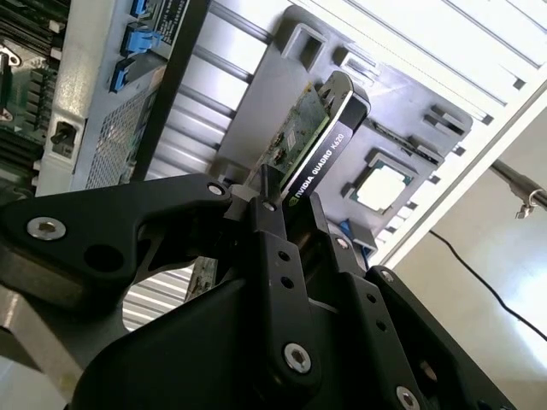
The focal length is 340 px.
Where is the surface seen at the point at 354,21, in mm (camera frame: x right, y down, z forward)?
(73, -163, 300)

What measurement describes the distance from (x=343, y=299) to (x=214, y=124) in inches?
11.37

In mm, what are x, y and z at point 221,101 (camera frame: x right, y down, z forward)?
(-50, -102, 335)

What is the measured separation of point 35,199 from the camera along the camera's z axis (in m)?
0.070

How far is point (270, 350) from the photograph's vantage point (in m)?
0.061

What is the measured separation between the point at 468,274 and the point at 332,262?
5.995 ft

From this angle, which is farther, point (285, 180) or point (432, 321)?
point (285, 180)

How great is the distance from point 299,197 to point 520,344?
245.2cm

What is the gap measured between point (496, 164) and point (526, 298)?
161.9 centimetres

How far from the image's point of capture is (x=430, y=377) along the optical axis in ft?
0.285

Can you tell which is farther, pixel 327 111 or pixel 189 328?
pixel 327 111

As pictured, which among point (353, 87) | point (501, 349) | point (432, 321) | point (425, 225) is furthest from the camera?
point (501, 349)

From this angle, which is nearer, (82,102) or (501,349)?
(82,102)

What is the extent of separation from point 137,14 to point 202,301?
156mm

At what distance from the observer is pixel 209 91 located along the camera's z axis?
0.330 m

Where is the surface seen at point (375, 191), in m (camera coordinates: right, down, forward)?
(0.112, -0.014, 0.366)

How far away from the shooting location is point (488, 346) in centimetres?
194.4

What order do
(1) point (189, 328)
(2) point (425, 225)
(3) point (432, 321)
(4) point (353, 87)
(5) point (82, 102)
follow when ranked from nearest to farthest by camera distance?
(1) point (189, 328) < (3) point (432, 321) < (4) point (353, 87) < (5) point (82, 102) < (2) point (425, 225)

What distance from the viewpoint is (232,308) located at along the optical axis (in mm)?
76

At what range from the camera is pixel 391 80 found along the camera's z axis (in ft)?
1.047

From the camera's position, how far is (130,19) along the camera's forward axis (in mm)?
166

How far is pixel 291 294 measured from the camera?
7.7 cm

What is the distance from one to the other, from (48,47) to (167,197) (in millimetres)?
284
